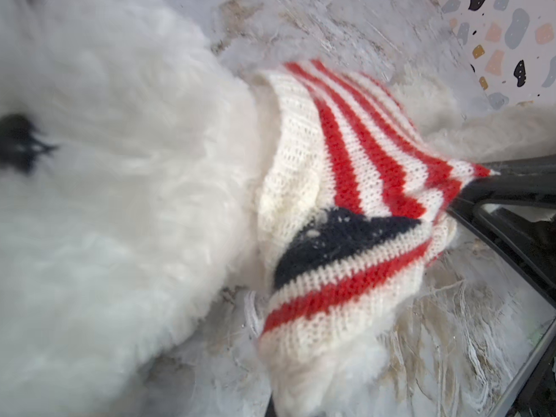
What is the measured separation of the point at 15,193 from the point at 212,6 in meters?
0.24

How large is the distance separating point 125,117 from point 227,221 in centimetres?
3.5

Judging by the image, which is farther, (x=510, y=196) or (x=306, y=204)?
(x=510, y=196)

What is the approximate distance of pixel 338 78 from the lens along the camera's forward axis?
0.430 feet

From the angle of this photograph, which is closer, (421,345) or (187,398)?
(187,398)

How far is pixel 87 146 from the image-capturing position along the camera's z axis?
0.239ft

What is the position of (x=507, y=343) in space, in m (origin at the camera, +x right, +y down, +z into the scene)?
(0.239, 0.132, 0.276)

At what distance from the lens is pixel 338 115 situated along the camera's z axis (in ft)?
0.36

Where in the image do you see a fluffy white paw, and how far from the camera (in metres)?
(305,396), 0.065 metres

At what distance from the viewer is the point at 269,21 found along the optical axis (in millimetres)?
282

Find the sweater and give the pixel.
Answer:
(331,186)

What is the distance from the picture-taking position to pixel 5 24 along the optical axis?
68 mm

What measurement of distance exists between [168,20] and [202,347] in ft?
0.43

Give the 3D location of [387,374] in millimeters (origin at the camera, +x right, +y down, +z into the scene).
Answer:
(78, 112, 193)

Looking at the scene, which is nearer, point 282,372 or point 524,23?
point 282,372

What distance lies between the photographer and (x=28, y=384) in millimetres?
69

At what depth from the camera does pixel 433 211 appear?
10.6cm

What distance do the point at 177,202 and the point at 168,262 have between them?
0.01 meters

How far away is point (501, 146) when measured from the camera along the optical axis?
5.16 inches
